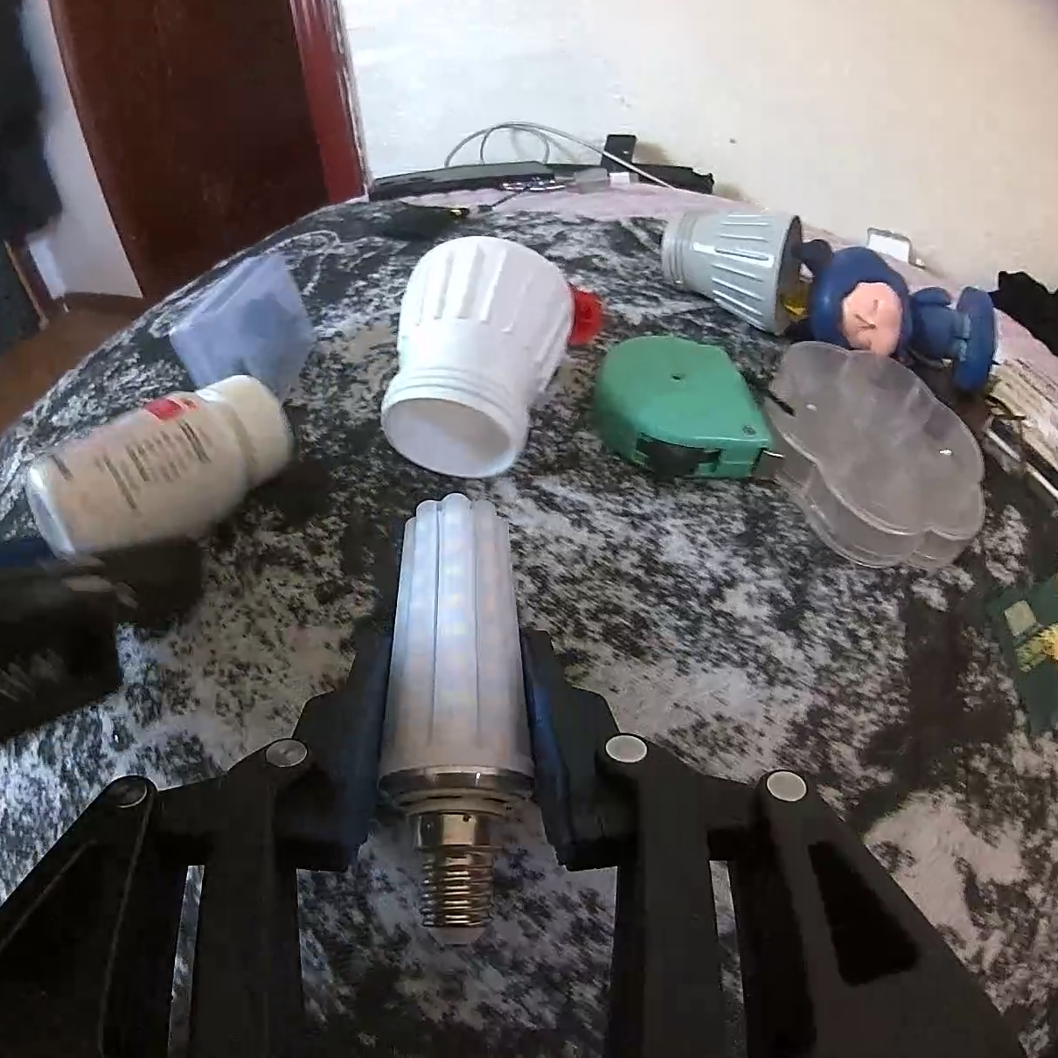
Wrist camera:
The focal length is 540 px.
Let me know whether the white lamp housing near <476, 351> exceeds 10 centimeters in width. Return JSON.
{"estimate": false}

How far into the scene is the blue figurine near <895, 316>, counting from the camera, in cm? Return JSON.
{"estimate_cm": 16.3}

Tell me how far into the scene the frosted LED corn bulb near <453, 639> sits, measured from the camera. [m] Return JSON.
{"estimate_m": 0.103}

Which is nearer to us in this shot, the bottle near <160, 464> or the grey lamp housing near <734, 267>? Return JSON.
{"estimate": "bottle"}

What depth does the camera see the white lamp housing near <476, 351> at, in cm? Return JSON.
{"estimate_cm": 14.8}

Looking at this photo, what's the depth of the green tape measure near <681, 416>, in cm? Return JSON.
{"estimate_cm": 16.0}

